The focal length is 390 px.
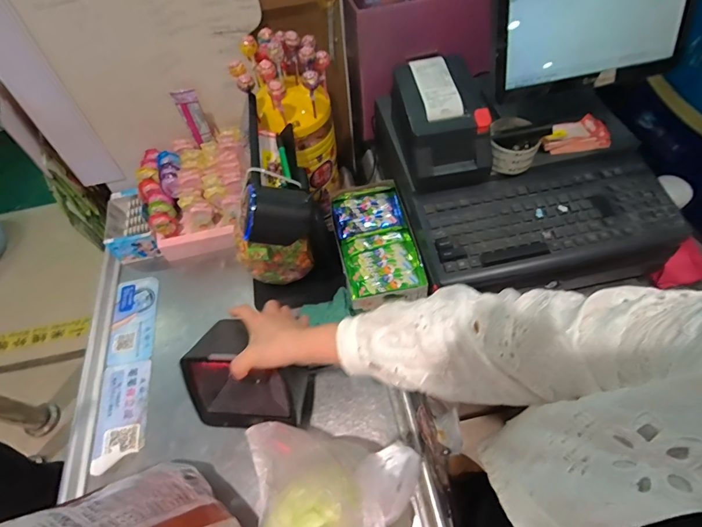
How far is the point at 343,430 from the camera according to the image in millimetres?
591

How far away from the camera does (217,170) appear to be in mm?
716

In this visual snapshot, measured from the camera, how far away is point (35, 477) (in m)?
0.806

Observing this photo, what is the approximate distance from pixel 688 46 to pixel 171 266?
1041 mm

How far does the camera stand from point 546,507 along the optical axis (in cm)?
25.0

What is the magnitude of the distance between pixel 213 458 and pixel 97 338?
1.062ft

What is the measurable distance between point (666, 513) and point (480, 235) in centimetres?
43.8

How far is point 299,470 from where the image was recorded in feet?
1.419

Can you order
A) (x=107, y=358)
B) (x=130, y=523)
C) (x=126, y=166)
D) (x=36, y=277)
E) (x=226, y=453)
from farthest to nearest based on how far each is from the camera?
(x=36, y=277), (x=126, y=166), (x=107, y=358), (x=226, y=453), (x=130, y=523)

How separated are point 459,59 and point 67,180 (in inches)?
29.18

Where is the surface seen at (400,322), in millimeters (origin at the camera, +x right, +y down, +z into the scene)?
(49, 59, 382)

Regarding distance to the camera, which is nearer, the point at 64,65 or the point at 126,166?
the point at 64,65

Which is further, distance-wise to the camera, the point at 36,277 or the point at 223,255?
the point at 36,277

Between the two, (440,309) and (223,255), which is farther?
(223,255)

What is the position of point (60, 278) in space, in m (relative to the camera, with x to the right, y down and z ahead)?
(-1.472, 0.075, 1.957)

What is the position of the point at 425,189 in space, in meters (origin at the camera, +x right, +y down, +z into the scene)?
(0.119, -0.118, 0.614)

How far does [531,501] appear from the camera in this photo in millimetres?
263

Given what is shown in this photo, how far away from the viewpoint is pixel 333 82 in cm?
77.6

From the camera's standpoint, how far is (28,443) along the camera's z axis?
1327 mm

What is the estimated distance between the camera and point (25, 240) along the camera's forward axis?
1934mm

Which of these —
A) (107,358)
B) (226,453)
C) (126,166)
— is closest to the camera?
(226,453)

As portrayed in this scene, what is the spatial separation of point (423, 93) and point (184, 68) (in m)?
0.407

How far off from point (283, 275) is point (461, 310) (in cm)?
37.6
